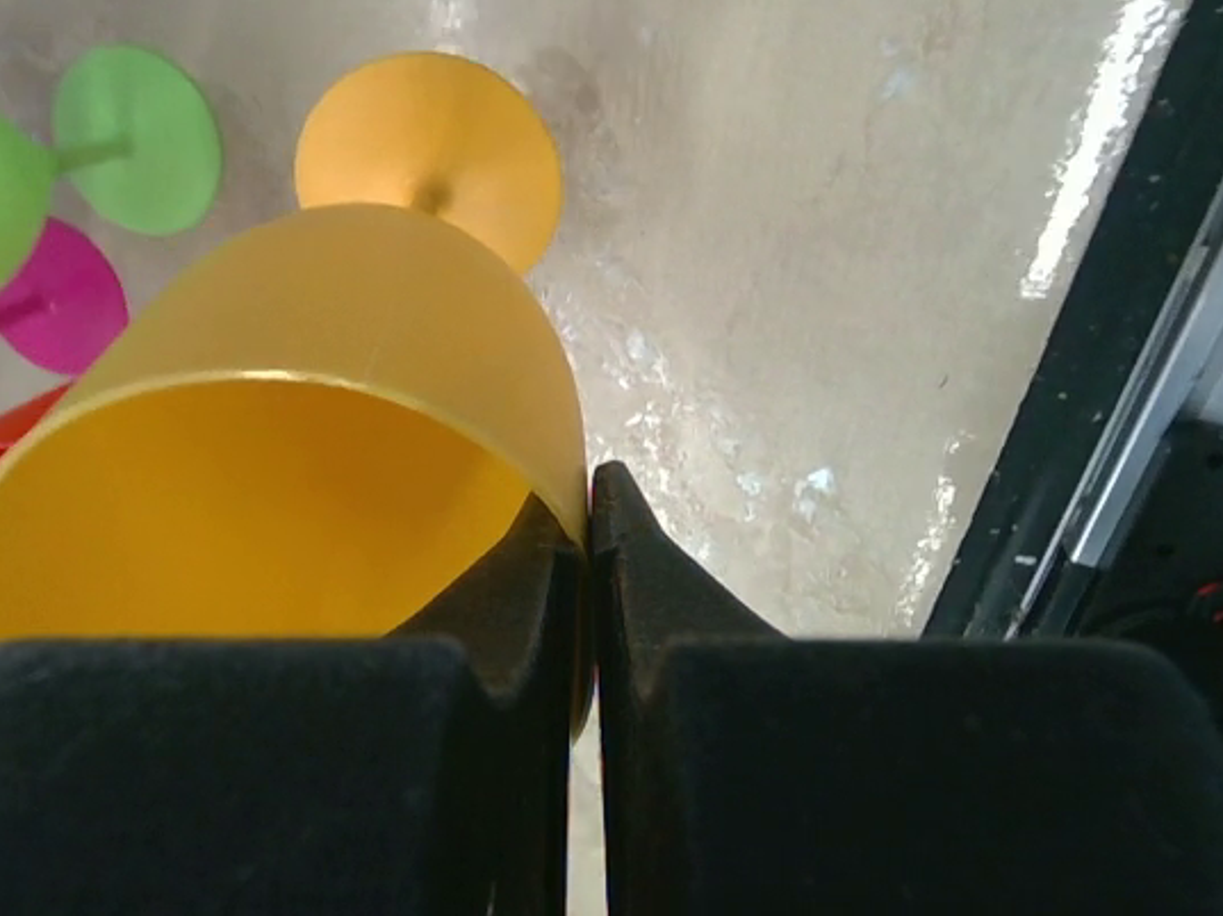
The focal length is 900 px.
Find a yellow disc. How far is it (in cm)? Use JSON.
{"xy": [424, 133], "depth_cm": 22.5}
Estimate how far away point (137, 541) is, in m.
0.14
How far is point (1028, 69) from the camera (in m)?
0.29
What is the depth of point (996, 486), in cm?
34.7
